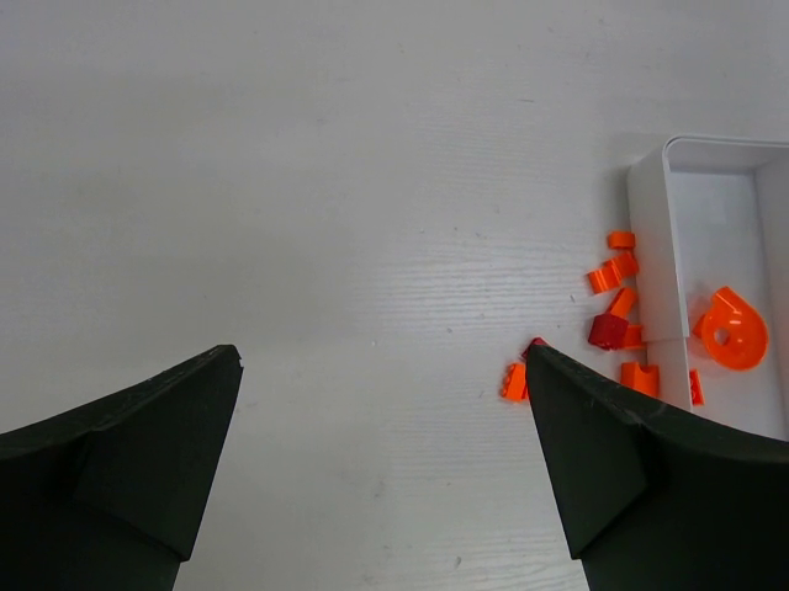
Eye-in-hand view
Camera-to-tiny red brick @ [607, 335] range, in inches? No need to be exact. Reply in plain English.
The camera depth at the tiny red brick @ [607, 335] is 12 in.
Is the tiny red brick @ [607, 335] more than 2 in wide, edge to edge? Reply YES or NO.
NO
